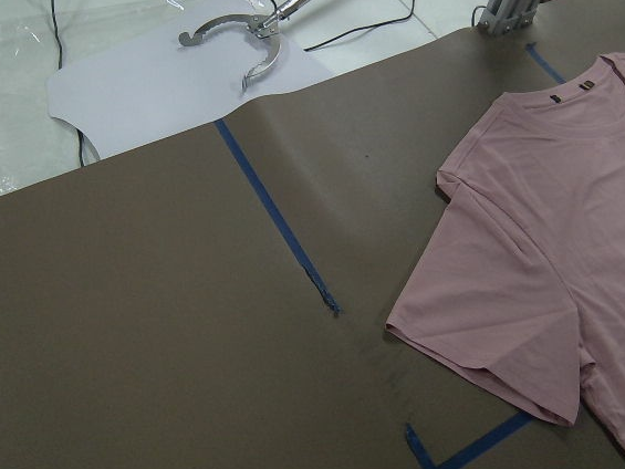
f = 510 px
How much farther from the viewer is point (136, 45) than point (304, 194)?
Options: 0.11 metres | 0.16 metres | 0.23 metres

0.23 metres

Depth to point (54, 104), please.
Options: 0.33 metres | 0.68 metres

0.68 metres

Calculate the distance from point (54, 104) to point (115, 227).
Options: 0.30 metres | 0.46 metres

0.30 metres

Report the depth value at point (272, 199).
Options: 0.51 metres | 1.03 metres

0.51 metres

